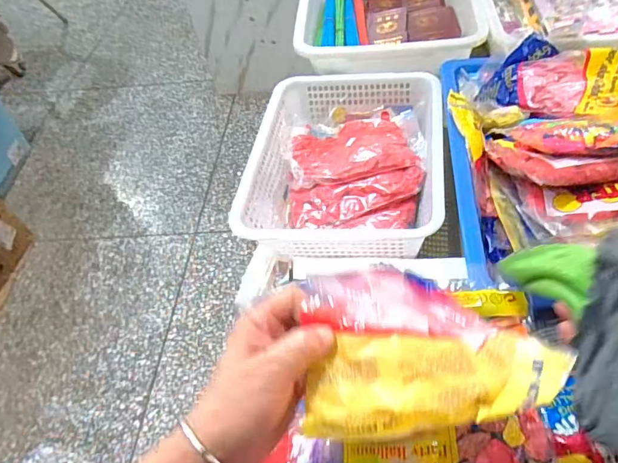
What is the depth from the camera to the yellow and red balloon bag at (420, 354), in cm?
31.1
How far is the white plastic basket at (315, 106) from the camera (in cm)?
72.8
